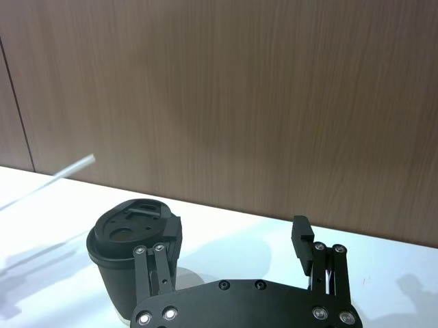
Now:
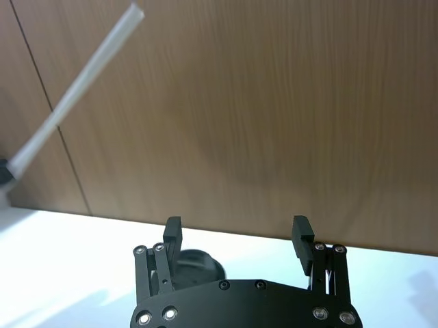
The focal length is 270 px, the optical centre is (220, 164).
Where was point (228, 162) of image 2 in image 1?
[198, 128]
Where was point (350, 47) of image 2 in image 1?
[337, 20]
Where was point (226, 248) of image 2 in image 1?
[184, 217]
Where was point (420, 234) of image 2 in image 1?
[372, 216]
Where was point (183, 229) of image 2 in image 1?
[140, 195]
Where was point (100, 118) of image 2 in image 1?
[61, 62]
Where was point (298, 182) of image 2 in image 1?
[265, 156]
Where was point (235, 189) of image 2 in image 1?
[200, 157]
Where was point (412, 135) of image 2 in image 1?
[380, 118]
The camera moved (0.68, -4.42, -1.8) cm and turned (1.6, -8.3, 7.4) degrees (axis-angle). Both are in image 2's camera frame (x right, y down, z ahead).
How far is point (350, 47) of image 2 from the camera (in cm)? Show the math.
Match in image 1: (337, 20)
Lens distortion: small
Without the rotation = (337, 20) rotated by (-1.6, 8.3, -7.4) degrees = (364, 2)
Parallax in y = 2 - 47 = -45 px
Pixels from centre = 2 - 164 = -162 px
Depth = (focal length * move down - pixels from centre * move ahead) / parallax = (270 * (-4.42) - (-162) * (-1.8)) / (-45) = (-1193.4 - 291.6) / (-45) = -1485 / (-45) = 33.0 cm
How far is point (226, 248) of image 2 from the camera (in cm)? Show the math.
Match in image 1: (184, 217)
Lens distortion: small
Without the rotation = (184, 217) rotated by (-1.6, 8.3, -7.4) degrees = (231, 226)
Parallax in y = 226 - 248 = -22 px
Pixels from centre = 226 - 164 = 62 px
Depth = (focal length * move down - pixels from centre * move ahead) / parallax = (270 * (-4.42) - 62 * (-1.8)) / (-22) = (-1193.4 - (-111.6)) / (-22) = -1081.8 / (-22) = 49.2 cm
